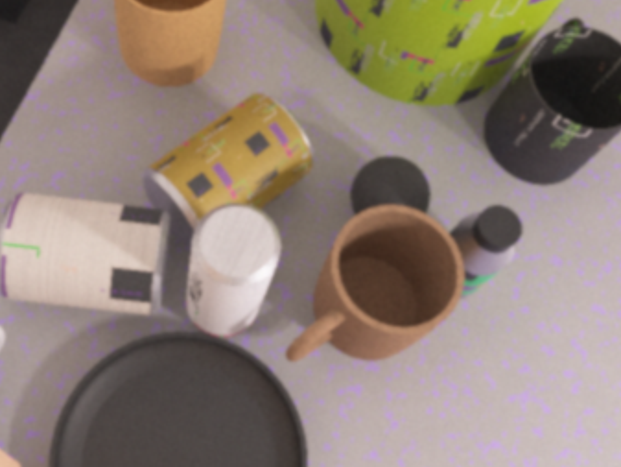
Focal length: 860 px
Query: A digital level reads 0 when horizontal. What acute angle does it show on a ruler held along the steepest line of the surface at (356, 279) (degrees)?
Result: 0 deg
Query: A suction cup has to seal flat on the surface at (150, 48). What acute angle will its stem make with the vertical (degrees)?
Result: 89 deg
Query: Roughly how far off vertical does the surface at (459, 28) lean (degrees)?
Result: 1 deg
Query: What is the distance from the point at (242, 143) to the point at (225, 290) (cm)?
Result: 13.0 cm
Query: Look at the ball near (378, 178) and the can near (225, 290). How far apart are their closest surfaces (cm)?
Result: 9.1 cm
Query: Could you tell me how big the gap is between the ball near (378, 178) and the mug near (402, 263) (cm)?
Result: 0.7 cm
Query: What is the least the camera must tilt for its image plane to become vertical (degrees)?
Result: 67 deg
